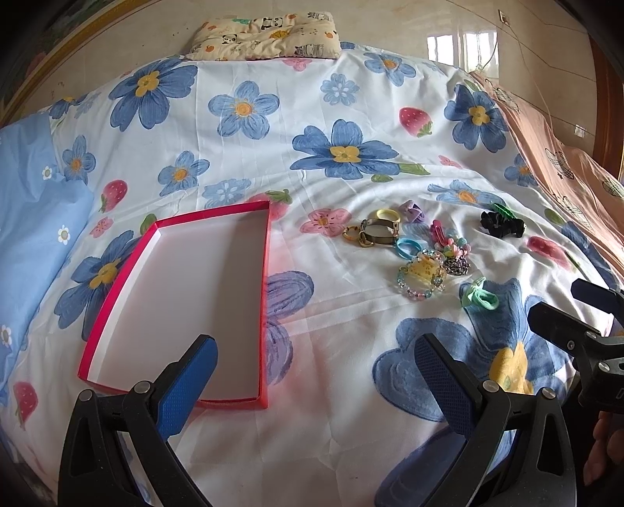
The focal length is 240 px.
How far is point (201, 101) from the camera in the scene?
1.479 ft

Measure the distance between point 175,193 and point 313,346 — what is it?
0.497 metres

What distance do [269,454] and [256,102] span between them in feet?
2.256

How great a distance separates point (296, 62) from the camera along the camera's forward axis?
47.3 cm

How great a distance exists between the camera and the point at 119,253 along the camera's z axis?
356 millimetres

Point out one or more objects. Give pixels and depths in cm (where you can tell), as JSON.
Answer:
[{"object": "panda-print pillow", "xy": [265, 35]}, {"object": "gold watch", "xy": [380, 230]}, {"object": "blue pillow", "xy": [35, 218]}, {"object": "white floral duvet", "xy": [312, 116], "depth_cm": 56.4}, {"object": "beaded bracelet", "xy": [424, 275]}, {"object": "pink blanket", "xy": [565, 167]}]

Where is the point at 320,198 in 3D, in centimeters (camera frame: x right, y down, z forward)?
(0.8, -12.7, 43.0)

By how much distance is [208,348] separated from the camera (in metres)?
0.096

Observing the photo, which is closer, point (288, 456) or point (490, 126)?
point (288, 456)

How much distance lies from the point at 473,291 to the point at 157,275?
1.269ft

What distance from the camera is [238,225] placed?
0.355 metres

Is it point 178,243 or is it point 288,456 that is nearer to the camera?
point 288,456

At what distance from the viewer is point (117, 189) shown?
0.489 metres

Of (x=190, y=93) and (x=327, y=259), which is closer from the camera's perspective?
(x=327, y=259)

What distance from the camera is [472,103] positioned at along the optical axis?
55.0 cm

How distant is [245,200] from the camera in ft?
1.515

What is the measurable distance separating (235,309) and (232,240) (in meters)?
0.127

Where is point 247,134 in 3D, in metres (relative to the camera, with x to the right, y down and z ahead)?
(-0.177, -0.341, 0.531)
